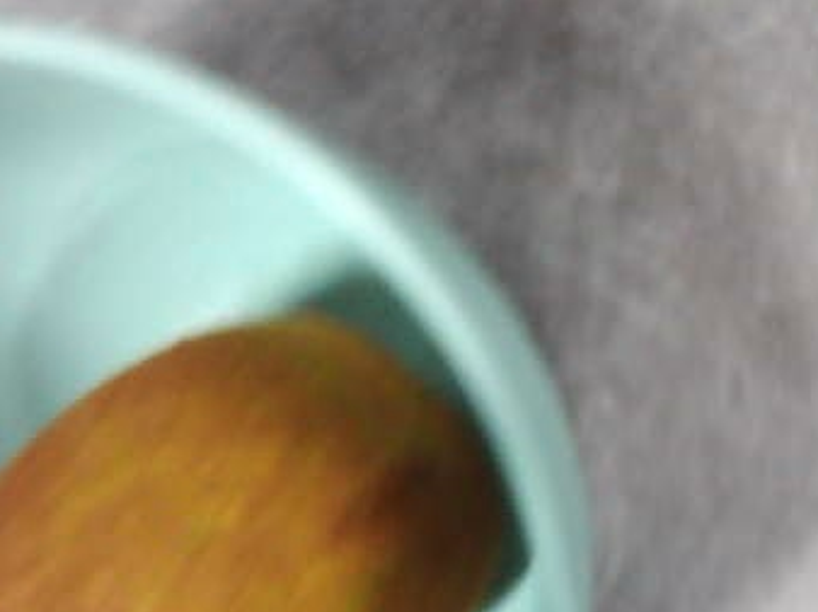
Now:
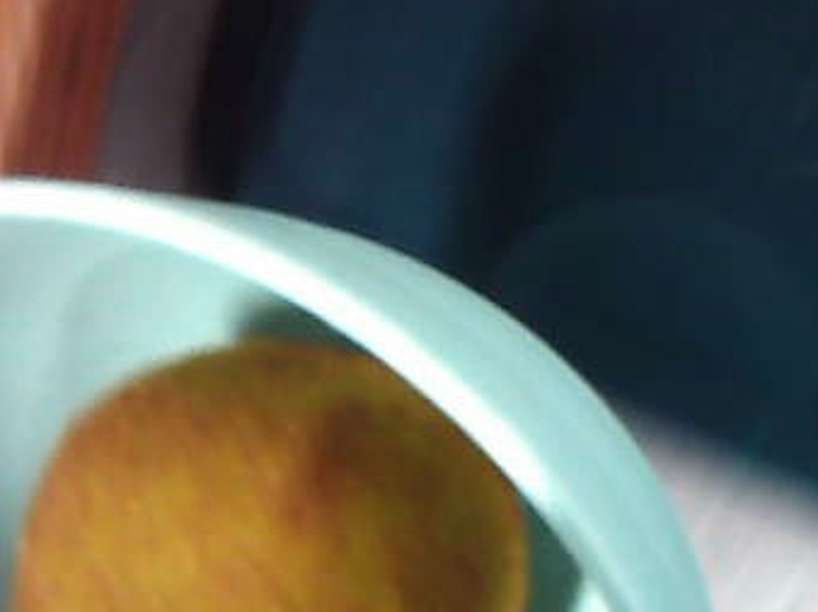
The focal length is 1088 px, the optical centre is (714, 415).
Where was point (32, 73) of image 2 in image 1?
out of view
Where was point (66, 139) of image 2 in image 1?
out of view
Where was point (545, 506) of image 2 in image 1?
moved
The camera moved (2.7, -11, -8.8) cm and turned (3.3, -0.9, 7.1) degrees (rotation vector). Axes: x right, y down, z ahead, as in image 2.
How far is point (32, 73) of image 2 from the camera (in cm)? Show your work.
Same point in image 1: out of view, so can't triangulate
Depth by eye ≈ 17.4 cm
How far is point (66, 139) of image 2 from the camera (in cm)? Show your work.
Same point in image 1: out of view, so can't triangulate
Depth by eye ≈ 21.4 cm
